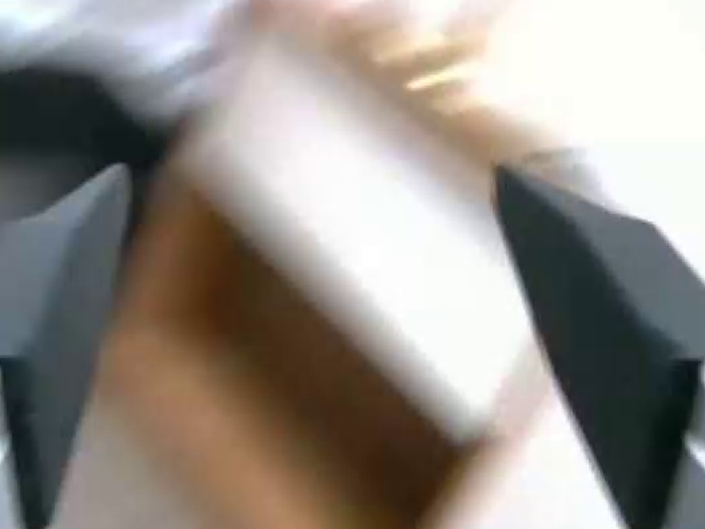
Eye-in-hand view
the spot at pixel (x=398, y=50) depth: 51 centimeters.
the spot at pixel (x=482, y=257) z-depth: 53 centimeters.
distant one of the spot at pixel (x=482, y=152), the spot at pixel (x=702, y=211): The spot at pixel (x=702, y=211).
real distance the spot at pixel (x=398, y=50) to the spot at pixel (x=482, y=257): 14 centimeters.
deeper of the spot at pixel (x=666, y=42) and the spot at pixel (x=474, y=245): The spot at pixel (x=666, y=42).
